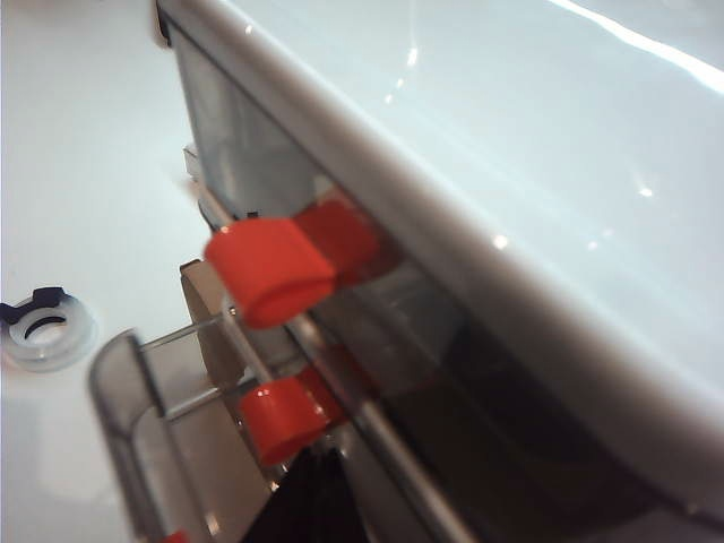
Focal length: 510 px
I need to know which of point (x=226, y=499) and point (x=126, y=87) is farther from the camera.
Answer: point (x=126, y=87)
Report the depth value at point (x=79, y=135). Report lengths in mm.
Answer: 469mm
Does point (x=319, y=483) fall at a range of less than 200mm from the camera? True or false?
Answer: true
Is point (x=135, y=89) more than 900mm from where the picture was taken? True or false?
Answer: false
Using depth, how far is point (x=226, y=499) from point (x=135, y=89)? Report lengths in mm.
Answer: 436mm
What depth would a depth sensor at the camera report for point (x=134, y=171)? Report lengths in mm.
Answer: 438mm
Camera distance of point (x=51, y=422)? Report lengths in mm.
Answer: 283mm
